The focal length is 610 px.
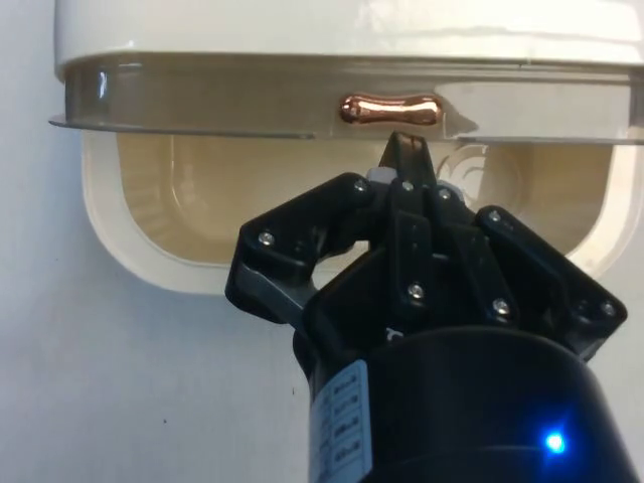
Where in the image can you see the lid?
(303, 96)

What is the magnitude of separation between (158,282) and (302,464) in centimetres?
25.2

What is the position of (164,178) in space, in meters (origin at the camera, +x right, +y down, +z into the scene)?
(-0.130, -0.060, 0.501)

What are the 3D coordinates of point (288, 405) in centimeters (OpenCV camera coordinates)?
(-3.2, 13.5, 54.3)

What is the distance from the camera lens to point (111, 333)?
0.539 metres

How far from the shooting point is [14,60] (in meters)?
0.512

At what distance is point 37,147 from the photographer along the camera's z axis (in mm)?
521

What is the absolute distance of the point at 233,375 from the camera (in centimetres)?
54.1

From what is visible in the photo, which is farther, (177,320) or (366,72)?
(177,320)

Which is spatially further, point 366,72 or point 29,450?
point 29,450

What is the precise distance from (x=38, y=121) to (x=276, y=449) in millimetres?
348

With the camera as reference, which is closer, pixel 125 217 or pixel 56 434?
pixel 125 217

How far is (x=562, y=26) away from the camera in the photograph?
25.3 centimetres

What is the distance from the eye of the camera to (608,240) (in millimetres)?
395

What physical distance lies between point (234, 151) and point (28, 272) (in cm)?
20.9

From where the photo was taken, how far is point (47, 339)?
0.541m

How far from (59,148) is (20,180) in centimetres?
4.4

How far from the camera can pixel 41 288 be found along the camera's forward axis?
0.535 meters
